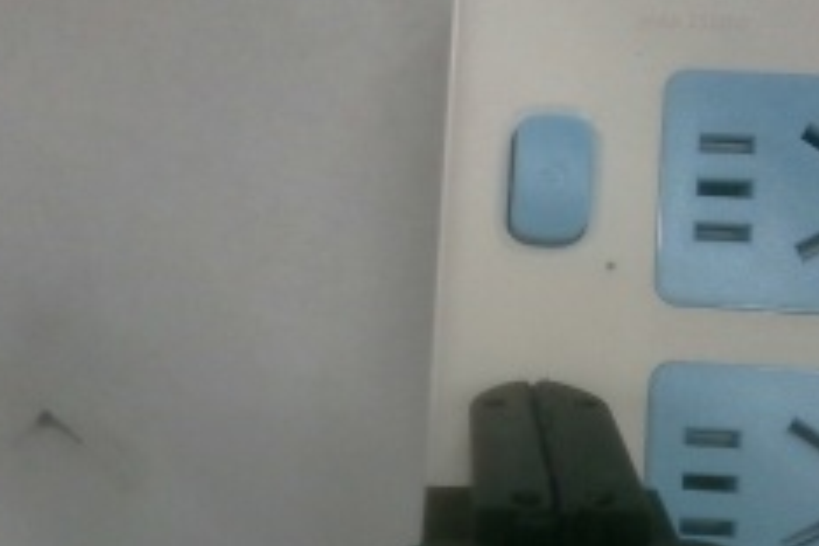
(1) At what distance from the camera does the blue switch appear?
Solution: 10.8 cm.
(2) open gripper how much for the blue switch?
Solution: 1.2 cm.
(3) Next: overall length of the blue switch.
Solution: 1.9 cm.
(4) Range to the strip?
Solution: 11.0 cm.
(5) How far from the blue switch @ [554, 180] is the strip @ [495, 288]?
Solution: 1.8 cm.
